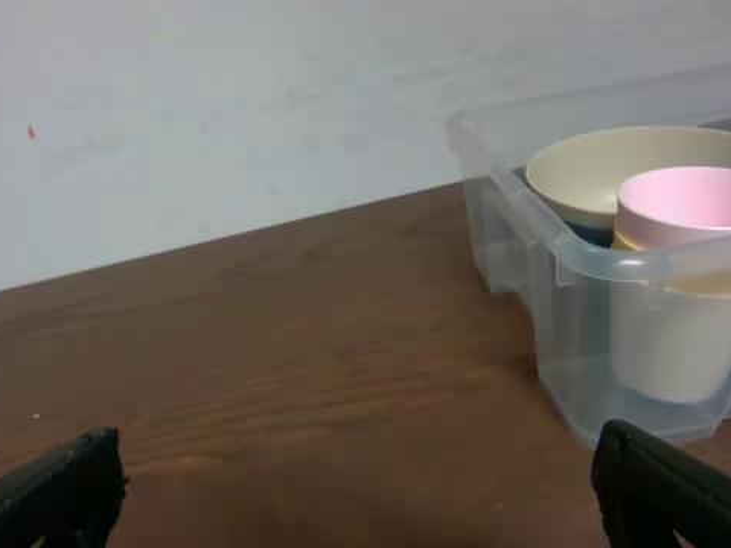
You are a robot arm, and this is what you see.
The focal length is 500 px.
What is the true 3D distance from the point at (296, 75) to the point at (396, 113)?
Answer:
~124 millimetres
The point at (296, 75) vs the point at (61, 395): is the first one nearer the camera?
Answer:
no
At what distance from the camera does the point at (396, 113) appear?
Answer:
~579 millimetres
